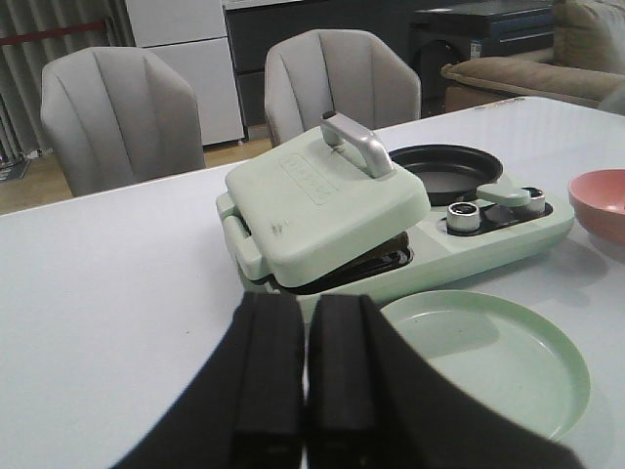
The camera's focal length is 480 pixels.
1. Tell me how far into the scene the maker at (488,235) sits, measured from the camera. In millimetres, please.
Close to 495 millimetres.
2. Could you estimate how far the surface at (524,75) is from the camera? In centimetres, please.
The camera is 163.4 centimetres from the surface at (524,75).
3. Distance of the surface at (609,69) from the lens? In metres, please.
Looks like 1.728 metres.
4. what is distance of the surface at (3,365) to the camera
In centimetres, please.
The camera is 48.0 centimetres from the surface at (3,365).
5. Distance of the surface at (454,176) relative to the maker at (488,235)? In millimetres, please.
Looks like 165 millimetres.
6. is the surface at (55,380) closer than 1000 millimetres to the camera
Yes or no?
Yes
